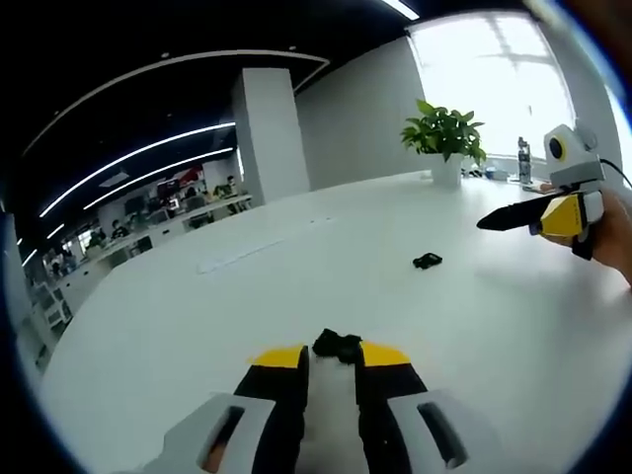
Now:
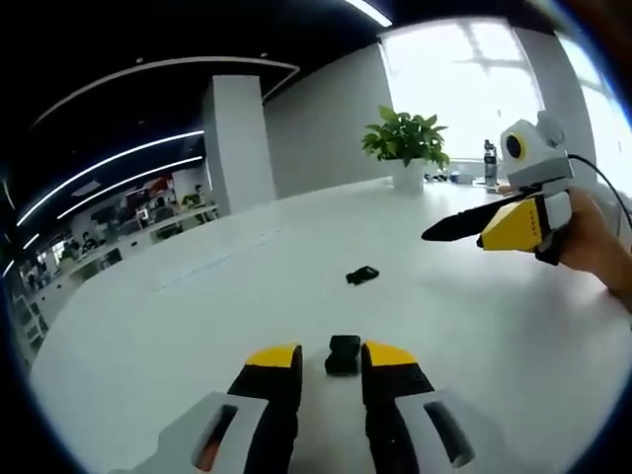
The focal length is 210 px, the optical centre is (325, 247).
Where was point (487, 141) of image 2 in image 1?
[521, 138]
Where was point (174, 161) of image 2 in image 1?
[204, 152]
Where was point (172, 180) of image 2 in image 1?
[202, 171]
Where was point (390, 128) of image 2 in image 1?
[429, 122]
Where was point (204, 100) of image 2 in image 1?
[234, 92]
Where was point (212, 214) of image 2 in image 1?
[245, 204]
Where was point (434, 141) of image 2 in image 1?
[472, 137]
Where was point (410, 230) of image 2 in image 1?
[452, 223]
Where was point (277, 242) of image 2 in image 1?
[329, 230]
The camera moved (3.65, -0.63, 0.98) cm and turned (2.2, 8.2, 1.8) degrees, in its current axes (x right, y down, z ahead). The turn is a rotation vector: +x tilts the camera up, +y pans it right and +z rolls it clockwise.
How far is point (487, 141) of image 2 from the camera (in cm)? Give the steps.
Match in image 1: (521, 138)
Lens distortion: too large to triangulate
Depth ≈ 71.9 cm
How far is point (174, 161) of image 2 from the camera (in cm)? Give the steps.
Match in image 1: (204, 152)
Lens distortion: too large to triangulate
Depth ≈ 366.2 cm
